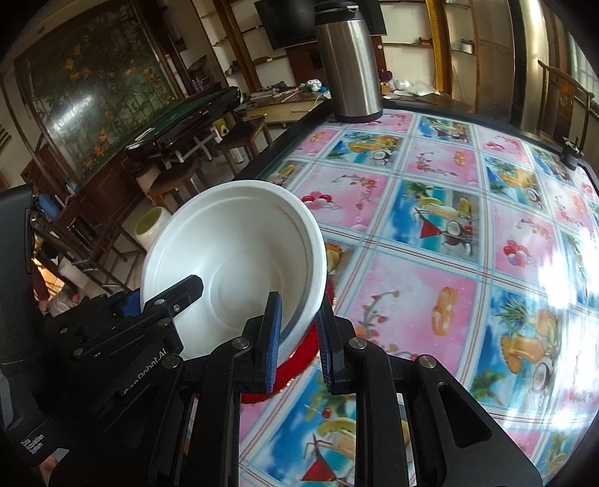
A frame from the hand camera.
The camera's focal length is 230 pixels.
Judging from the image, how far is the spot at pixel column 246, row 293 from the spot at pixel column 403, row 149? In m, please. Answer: approx. 0.38 meters
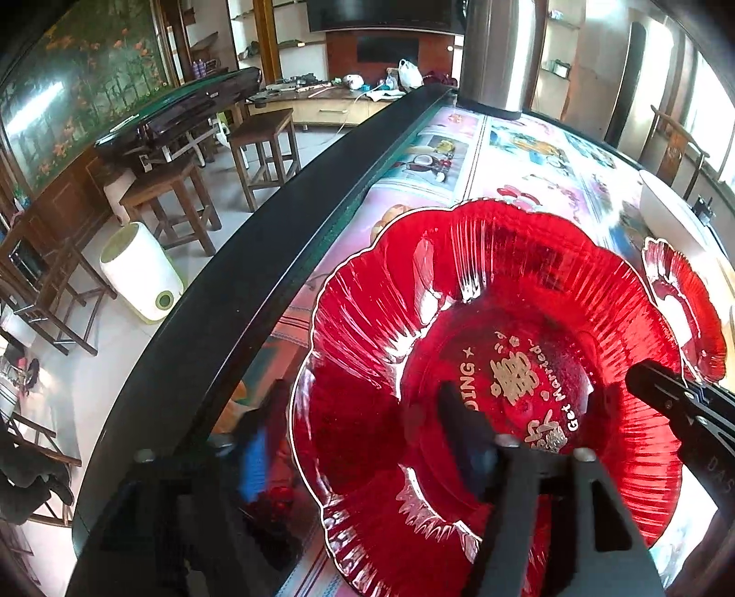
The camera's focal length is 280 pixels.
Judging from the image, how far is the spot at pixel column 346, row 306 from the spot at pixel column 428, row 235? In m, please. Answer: approx. 0.06 meters
